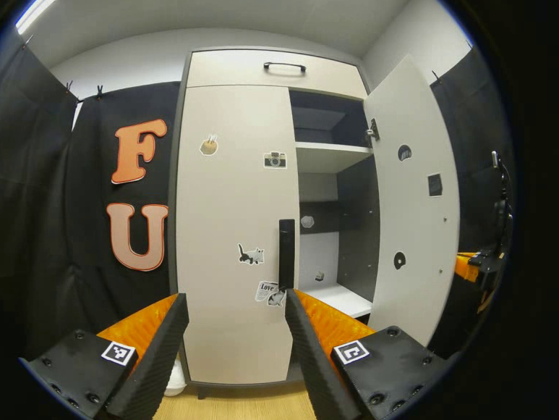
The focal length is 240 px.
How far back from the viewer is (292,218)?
0.448m

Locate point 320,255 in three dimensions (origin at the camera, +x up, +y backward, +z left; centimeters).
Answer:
(-17.2, -74.3, -14.0)

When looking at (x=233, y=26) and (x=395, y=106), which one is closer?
(x=395, y=106)

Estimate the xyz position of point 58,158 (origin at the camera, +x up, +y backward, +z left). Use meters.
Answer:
(0.266, -0.692, 1.041)

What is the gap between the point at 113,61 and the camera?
1.211 meters

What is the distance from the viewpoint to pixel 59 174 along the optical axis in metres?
0.715

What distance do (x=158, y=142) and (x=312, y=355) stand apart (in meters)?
1.053

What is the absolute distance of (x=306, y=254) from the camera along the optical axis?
2.413 ft

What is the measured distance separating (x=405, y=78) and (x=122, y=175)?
3.638 feet

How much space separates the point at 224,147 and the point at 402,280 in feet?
1.646

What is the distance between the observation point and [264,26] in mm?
1449

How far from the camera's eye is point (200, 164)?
1.419ft

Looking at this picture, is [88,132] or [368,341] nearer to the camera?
[368,341]

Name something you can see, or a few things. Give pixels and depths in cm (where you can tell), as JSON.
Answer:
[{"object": "top drawer", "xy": [278, 70], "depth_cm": 48.9}, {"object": "wooden floor", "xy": [235, 414]}]

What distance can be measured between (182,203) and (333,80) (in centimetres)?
52.0

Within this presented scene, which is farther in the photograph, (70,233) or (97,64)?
(97,64)

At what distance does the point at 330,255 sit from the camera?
74.9 centimetres

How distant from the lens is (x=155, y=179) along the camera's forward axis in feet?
2.838
